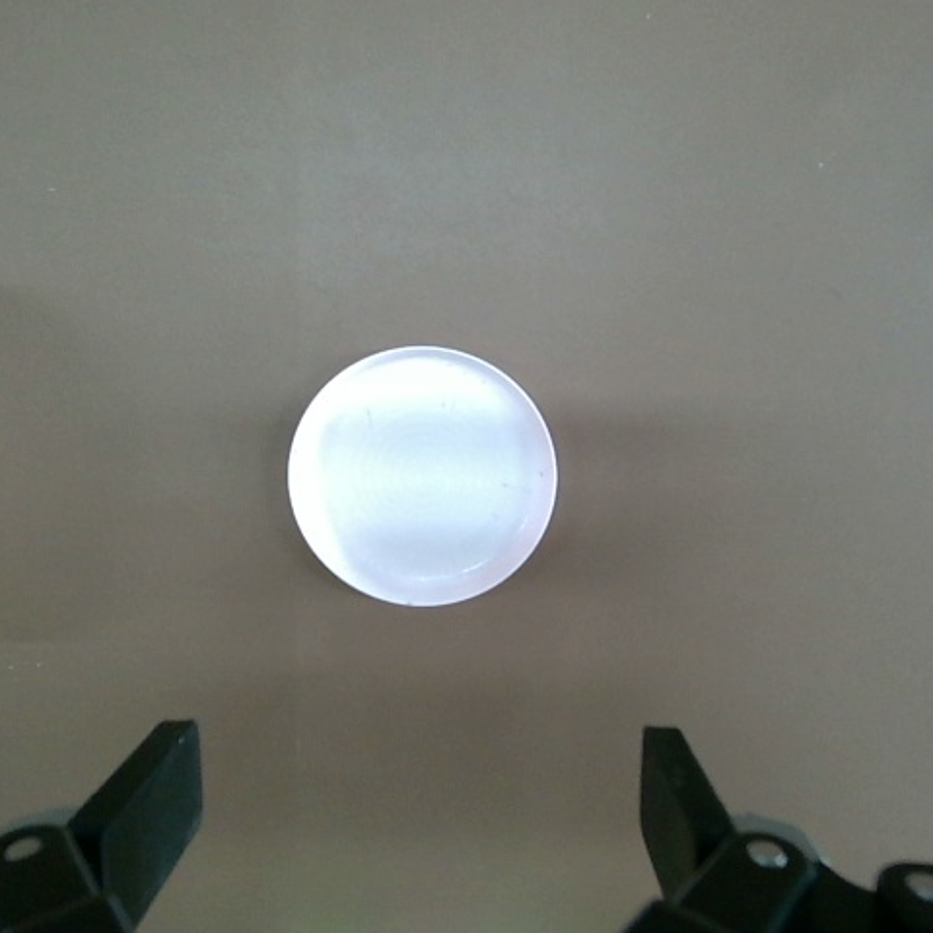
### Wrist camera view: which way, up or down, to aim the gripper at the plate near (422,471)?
up

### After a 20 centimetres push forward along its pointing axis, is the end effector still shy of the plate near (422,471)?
yes

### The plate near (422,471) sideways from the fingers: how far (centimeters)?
left 2.4 centimetres

